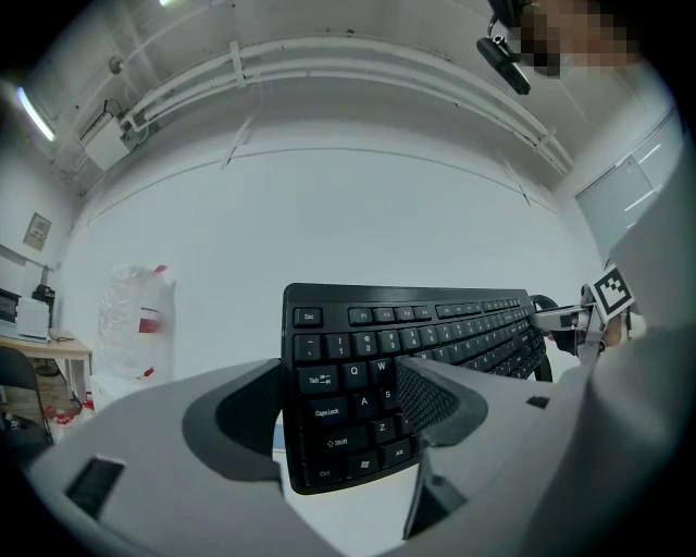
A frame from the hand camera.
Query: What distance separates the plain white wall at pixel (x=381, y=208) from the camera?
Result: 30.5 inches
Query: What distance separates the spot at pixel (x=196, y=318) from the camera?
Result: 21.9 inches
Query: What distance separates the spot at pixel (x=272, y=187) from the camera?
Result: 30.2 inches
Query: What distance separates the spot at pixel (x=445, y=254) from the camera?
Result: 28.9 inches
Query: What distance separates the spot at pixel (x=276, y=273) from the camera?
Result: 25.2 inches
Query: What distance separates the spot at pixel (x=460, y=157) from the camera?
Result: 41.3 inches
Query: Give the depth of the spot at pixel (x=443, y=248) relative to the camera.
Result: 29.2 inches
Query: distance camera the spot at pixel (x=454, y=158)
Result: 40.4 inches
